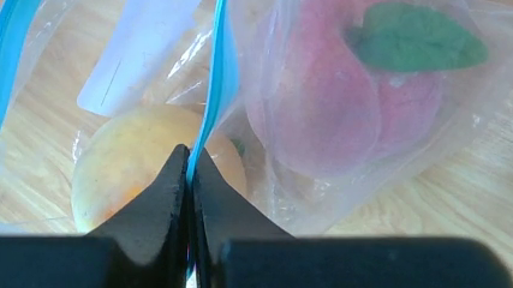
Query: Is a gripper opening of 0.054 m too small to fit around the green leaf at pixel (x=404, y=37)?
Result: no
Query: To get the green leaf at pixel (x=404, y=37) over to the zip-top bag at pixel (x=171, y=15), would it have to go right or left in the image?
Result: left
